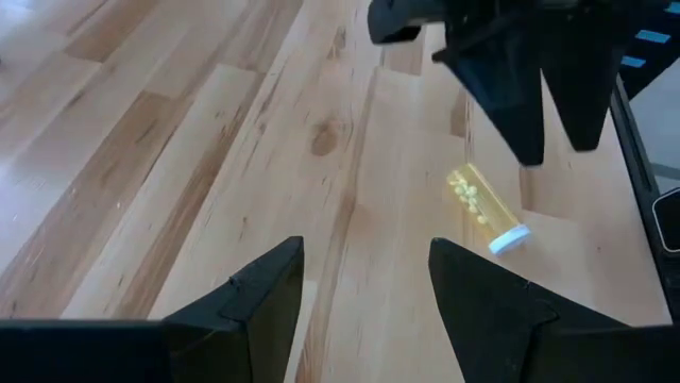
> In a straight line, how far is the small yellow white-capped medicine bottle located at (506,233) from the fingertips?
14.6 cm
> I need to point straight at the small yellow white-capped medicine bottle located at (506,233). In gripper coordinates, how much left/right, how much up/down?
right: 9.5 cm; down: 4.3 cm
